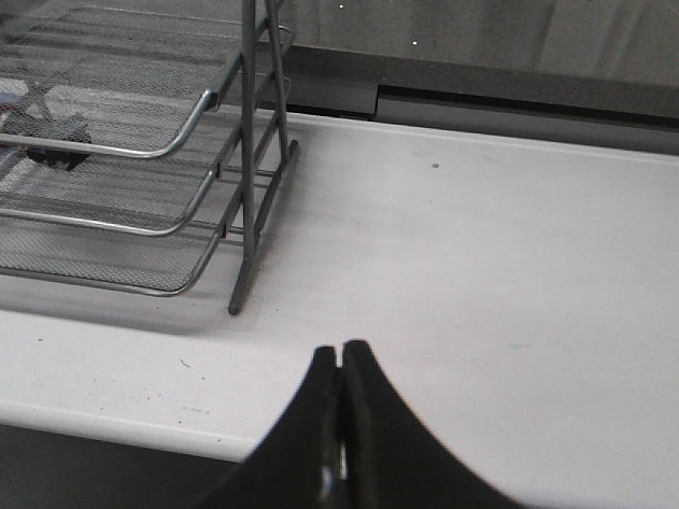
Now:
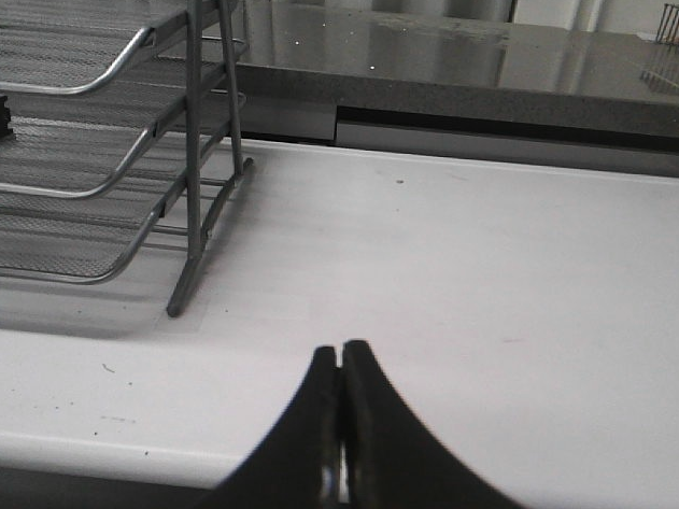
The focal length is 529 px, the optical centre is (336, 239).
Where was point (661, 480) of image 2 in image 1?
[628, 482]
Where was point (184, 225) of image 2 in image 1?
[240, 225]
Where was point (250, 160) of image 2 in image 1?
[295, 143]
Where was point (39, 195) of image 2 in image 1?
[126, 232]
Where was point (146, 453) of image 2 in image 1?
[219, 440]
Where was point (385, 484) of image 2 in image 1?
on the gripper
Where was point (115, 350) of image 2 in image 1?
[189, 346]
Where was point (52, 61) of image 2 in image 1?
[127, 107]
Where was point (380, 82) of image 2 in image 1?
[421, 63]
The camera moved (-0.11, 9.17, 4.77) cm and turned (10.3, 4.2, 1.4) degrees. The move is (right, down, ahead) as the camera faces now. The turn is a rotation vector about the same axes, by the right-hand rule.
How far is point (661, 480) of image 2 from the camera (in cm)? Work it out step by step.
Same point in image 1: (628, 482)
Lens distortion: small
Corrected for the turn = (628, 482) rotated by (-10.3, -4.2, -1.4) degrees = (614, 588)
Disparity in y = 588 - 480 = 108 px
Pixels from centre = 588 - 239 = 349 px
Depth = (focal length * move down - pixels from centre * move ahead) / disparity = (529 * 9.17 - 349 * 4.77) / 108 = (4850.93 - 1664.73) / 108 = 3186.2 / 108 = 29.5 cm
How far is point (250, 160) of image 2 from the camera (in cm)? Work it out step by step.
Same point in image 1: (295, 143)
Lens distortion: small
Corrected for the turn = (295, 143) rotated by (-10.3, -4.2, -1.4) degrees = (255, 240)
Disparity in y = 240 - 160 = 80 px
Pixels from centre = 240 - 239 = 1 px
Depth = (focal length * move down - pixels from centre * move ahead) / disparity = (529 * 9.17 - 1 * 4.77) / 80 = (4850.93 - 4.77) / 80 = 4846.16 / 80 = 60.6 cm
